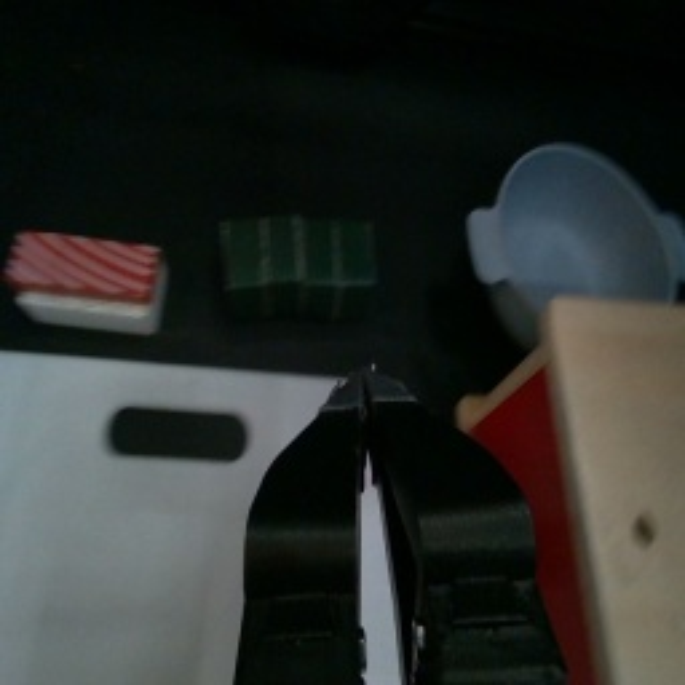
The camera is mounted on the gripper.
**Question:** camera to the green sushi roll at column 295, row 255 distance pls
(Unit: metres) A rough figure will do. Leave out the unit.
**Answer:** 0.27

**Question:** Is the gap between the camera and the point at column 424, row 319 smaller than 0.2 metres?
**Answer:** No.

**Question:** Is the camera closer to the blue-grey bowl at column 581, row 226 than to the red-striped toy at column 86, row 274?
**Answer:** No.

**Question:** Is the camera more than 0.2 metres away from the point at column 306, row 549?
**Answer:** No.

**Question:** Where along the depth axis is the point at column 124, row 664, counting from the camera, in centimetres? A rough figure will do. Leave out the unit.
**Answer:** 22

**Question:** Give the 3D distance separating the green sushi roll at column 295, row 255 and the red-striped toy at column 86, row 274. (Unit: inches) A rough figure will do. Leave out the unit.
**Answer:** 5

